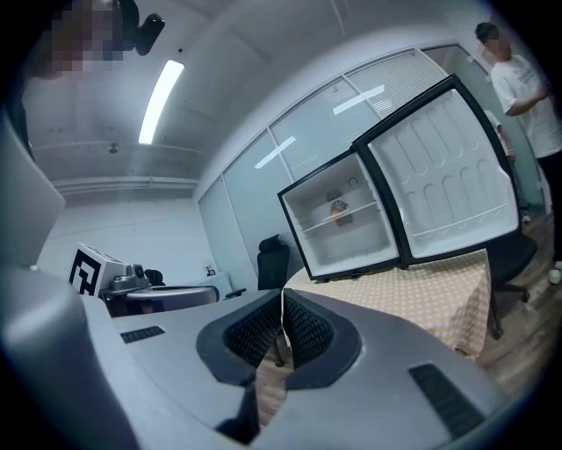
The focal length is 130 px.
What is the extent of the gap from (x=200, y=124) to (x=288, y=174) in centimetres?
220.1

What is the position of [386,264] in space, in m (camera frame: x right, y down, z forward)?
(0.396, 0.149, 0.415)

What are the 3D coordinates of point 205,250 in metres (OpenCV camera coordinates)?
(-1.637, 0.530, 2.617)

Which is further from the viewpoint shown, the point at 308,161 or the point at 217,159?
the point at 217,159

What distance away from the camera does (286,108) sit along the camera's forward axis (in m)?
1.32

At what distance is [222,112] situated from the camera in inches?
75.96

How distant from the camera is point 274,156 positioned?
1.52 m

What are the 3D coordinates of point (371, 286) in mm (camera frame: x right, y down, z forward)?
(308, 210, 380)

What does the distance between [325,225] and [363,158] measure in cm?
43.2

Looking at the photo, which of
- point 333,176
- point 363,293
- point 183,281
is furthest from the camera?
point 183,281

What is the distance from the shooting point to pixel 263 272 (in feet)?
4.94

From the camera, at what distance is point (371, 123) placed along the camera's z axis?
909mm

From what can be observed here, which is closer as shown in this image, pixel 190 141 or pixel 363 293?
pixel 363 293

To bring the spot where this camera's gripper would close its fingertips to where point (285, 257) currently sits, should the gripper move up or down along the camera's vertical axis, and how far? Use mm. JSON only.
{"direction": "down", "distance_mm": 280}

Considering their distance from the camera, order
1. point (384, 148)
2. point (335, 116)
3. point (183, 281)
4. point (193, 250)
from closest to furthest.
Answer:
1. point (384, 148)
2. point (335, 116)
3. point (183, 281)
4. point (193, 250)

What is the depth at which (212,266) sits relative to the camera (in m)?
2.57

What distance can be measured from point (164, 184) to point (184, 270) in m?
1.77

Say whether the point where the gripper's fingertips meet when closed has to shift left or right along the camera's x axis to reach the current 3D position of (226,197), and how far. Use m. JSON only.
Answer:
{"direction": "left", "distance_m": 0.935}

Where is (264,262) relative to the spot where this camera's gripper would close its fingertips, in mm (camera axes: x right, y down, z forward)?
(-198, 390, 1448)

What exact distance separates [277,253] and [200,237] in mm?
2084

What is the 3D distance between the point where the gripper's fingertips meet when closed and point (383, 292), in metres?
0.41

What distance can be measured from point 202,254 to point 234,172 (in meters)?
1.81

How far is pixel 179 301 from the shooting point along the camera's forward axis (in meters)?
0.11

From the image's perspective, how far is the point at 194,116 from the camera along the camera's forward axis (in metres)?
1.75

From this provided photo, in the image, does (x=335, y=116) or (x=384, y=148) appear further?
(x=335, y=116)

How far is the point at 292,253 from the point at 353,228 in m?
0.97

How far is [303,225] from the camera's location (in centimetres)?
67.9
